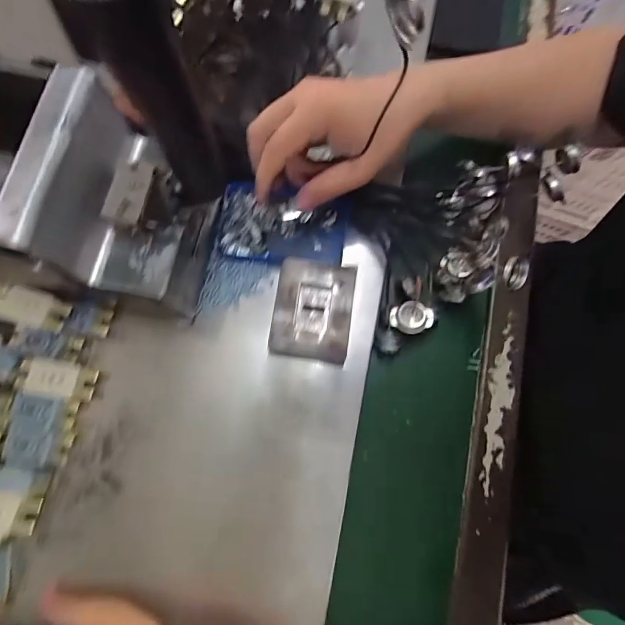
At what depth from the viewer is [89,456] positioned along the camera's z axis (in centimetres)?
32.9

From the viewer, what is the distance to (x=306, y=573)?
32.5cm

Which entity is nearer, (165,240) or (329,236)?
(165,240)

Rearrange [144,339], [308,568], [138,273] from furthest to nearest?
1. [144,339]
2. [308,568]
3. [138,273]

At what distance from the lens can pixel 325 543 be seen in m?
0.33

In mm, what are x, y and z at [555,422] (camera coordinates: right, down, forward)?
(256, 115, 424)

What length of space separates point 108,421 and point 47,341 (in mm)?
86

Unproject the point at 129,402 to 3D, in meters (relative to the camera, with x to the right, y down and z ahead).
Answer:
(-0.159, 0.078, 0.350)

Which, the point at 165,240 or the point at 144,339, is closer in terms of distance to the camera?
the point at 165,240

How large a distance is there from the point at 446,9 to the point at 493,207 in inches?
14.53

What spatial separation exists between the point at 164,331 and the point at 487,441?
1.003 ft

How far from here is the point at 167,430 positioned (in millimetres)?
351

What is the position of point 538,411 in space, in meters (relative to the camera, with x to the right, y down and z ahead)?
(0.244, 0.107, 0.434)

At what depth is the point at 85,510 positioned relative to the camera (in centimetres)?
32.6

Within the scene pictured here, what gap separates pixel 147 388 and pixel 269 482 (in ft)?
0.44

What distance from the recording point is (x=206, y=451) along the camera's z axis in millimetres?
350

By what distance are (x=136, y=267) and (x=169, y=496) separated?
7.58 inches

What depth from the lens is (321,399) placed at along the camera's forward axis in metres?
0.37

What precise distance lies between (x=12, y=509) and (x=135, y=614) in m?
0.12

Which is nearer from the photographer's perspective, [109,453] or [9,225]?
[9,225]

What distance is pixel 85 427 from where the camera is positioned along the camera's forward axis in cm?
33.6

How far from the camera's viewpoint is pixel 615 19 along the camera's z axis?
834 mm

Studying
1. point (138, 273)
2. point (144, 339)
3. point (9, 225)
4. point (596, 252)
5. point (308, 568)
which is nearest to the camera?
point (9, 225)
